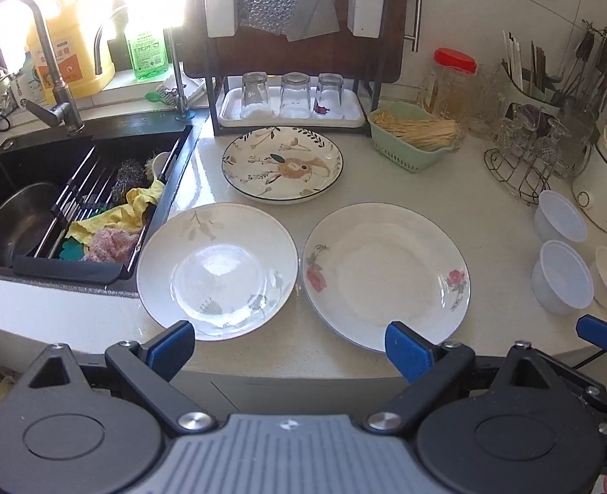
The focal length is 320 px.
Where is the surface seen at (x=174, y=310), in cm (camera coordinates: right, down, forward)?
(-13.9, 6.8, 32.3)

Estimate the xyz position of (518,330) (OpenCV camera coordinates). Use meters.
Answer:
(0.280, 0.106, 0.341)

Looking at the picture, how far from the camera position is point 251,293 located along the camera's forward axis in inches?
14.09

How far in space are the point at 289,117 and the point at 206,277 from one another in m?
0.35

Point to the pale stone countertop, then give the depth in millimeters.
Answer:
[399,187], 484 millimeters

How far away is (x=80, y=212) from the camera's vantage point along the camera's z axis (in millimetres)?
532

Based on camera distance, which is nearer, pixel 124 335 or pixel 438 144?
pixel 124 335

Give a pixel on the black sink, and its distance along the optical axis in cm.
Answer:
(55, 165), 61.2 cm

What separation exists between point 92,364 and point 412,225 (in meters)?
0.39

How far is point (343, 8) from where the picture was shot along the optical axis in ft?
1.34

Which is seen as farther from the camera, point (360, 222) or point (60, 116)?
point (60, 116)

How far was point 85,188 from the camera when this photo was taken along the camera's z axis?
0.55m

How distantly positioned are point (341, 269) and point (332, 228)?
2.01 inches

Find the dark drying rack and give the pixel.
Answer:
[211,76]

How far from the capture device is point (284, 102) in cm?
56.0

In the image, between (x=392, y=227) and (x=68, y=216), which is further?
(x=68, y=216)

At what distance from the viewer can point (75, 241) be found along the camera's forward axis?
481 millimetres

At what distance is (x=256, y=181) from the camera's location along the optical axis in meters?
0.47

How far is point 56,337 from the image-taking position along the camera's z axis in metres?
0.30

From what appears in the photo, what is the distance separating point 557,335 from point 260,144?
1.804 ft
